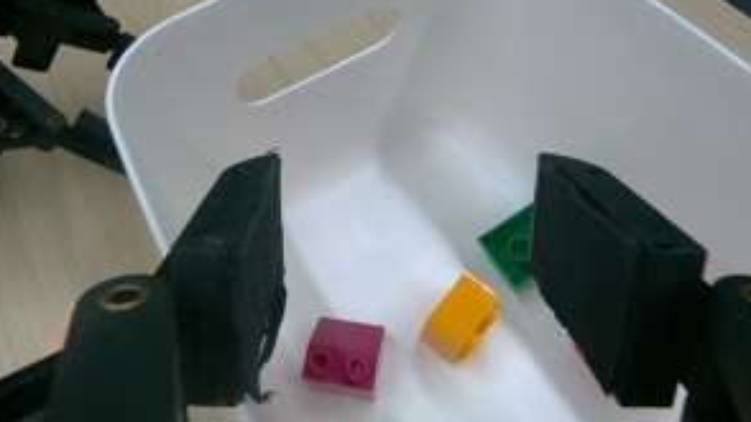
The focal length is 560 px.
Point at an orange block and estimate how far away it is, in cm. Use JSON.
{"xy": [463, 315], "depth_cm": 24.9}
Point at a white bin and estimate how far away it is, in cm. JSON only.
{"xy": [530, 62], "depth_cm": 25.9}
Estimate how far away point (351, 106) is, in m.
0.288
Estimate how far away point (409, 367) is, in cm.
27.0
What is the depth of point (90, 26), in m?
0.282
